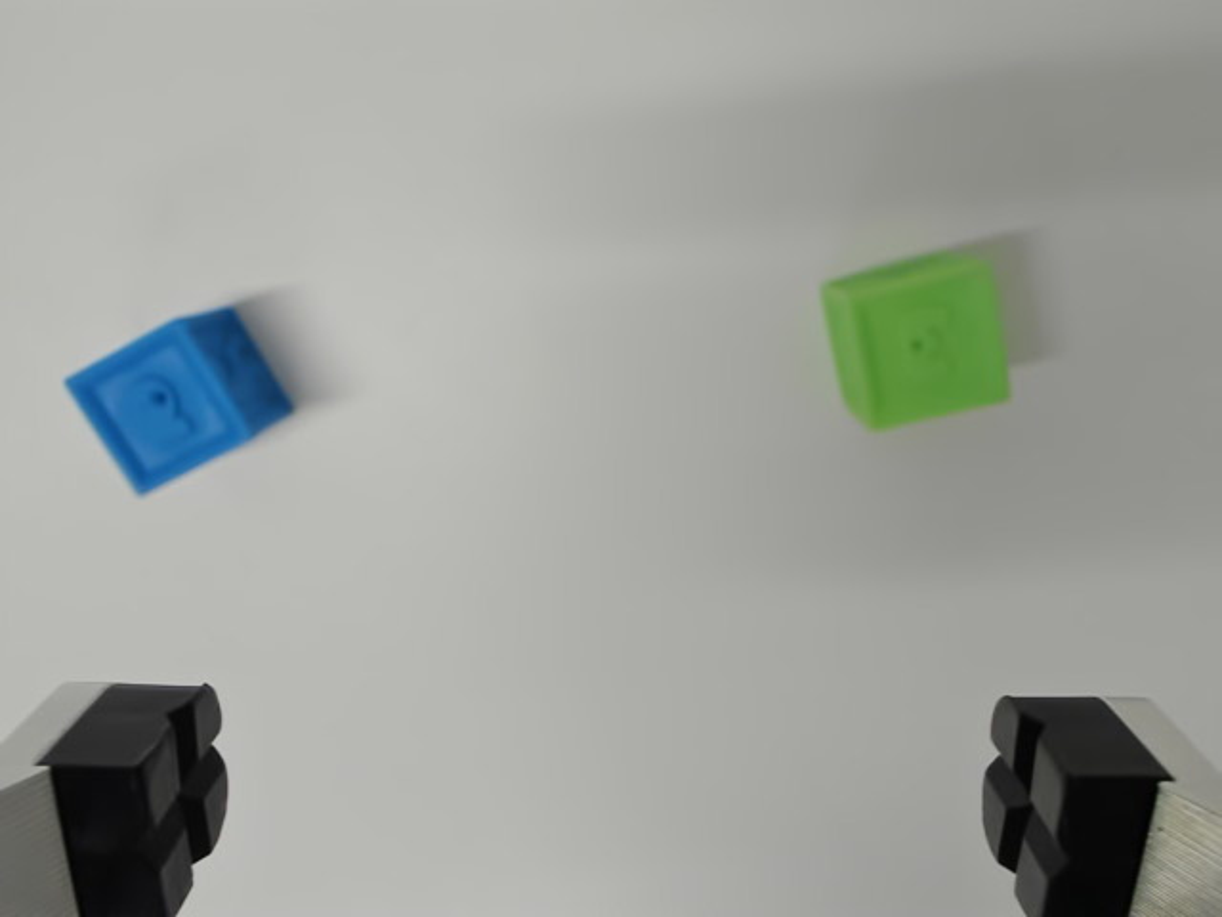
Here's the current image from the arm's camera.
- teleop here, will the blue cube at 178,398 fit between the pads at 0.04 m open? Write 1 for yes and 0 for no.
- 0
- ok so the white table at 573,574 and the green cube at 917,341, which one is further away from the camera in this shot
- the white table
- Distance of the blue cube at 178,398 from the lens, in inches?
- approximately 15.1 in
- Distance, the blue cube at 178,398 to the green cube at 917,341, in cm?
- approximately 28.8 cm
